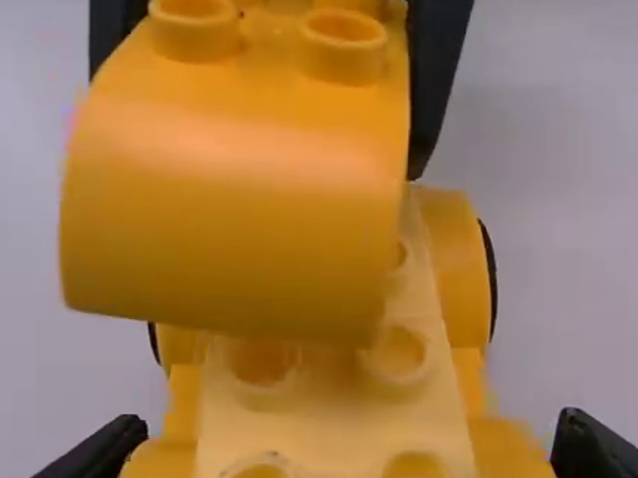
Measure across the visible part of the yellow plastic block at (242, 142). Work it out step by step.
True span ~ 3.1 cm
Edge pixels: (75, 119), (404, 166)
Apparent span = sqrt((404 - 75)**2 + (166 - 119)**2) = 332 px
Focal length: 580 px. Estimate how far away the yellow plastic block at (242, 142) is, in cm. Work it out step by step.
Depth = focal length * true span / apparent span = 580 * 3.1 / 332 = 5.4 cm
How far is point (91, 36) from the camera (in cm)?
7.0
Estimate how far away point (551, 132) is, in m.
0.171
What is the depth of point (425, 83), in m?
0.071
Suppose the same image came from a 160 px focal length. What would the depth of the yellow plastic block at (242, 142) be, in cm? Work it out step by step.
Depth = focal length * true span / apparent span = 160 * 3.1 / 332 = 1.5 cm
